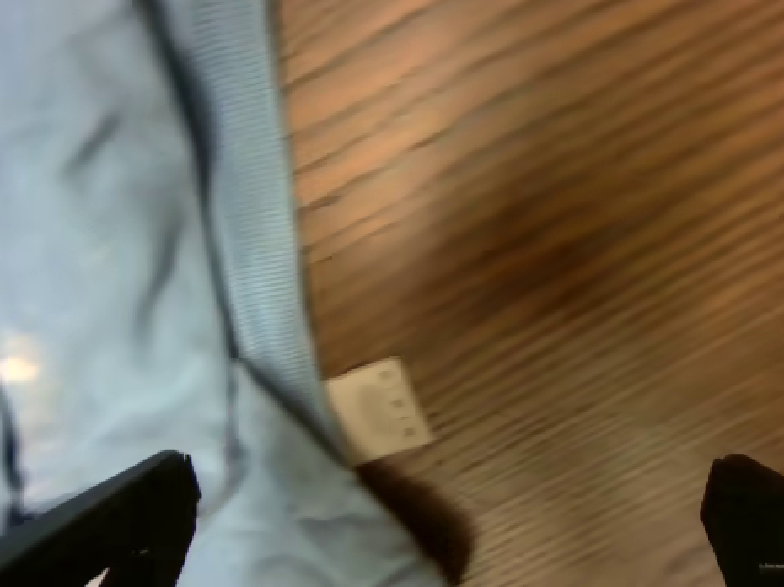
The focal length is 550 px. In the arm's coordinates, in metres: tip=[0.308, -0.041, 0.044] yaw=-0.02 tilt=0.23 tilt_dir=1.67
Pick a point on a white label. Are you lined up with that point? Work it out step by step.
White label: at (375, 402)
Spot straight below the gripper: (455, 371)
Gap right in the image ≈ -0.022 m
Gap up in the image ≈ -0.009 m
Image right, in the arm's axes = (cos(yaw), sin(yaw)) = (cos(-0.02), sin(-0.02)) = (1.000, -0.020)
Image up, in the arm's axes = (-sin(yaw), cos(yaw)) = (0.020, 1.000)
Move = gap right × image right + gap up × image up = -0.022 × (1.000, -0.020) + (-0.009) × (0.020, 1.000) = (-0.022, -0.009) m
New position = tip + move = (0.308, -0.041) + (-0.022, -0.009) = (0.286, -0.050) m
Length of the move = √((-0.022)² + (-0.009)²) = 0.024 m
Lined up (within 0.02 m)? 0.024 ≥ 0.02, so no
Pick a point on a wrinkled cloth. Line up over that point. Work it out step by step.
Wrinkled cloth: at (86, 370)
Spot straight below the gripper: (455, 371)
Gap right in the image ≈ -0.093 m
Gap up in the image ≈ 0.003 m
Image right, in the arm's axes = (cos(yaw), sin(yaw)) = (cos(-0.02), sin(-0.02)) = (1.000, -0.020)
Image up, in the arm's axes = (-sin(yaw), cos(yaw)) = (0.020, 1.000)
Move = gap right × image right + gap up × image up = -0.093 × (1.000, -0.020) + 0.003 × (0.020, 1.000) = (-0.093, 0.005) m
New position = tip + move = (0.308, -0.041) + (-0.093, 0.005) = (0.215, -0.036) m
Length of the move = √((-0.093)² + 0.005²) = 0.093 m
Lined up before the move (within 0.02 m)? 0.093 ≥ 0.02, so no
